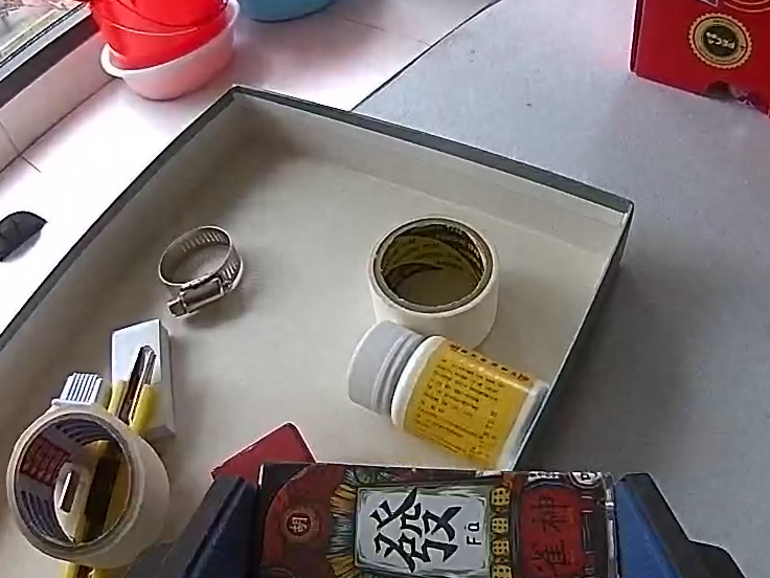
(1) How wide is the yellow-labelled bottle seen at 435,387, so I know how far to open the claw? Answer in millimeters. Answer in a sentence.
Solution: A grasp on the yellow-labelled bottle seen at 435,387 requires a jaw opening of about 31 millimetres.
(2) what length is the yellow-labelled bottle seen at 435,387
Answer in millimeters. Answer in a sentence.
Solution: The span of the yellow-labelled bottle seen at 435,387 along its longest direction is 61 millimetres.
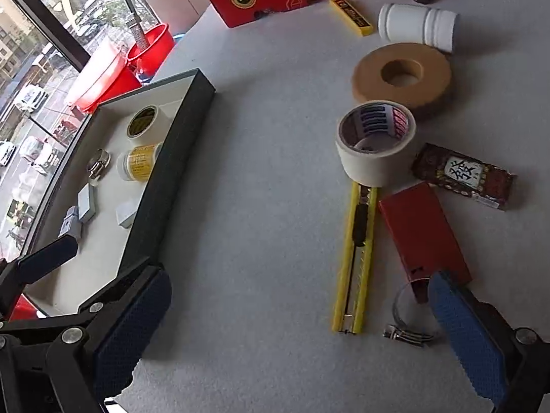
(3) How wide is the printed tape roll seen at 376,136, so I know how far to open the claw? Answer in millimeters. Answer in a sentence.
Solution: A grasp on the printed tape roll seen at 376,136 requires a jaw opening of about 47 millimetres.
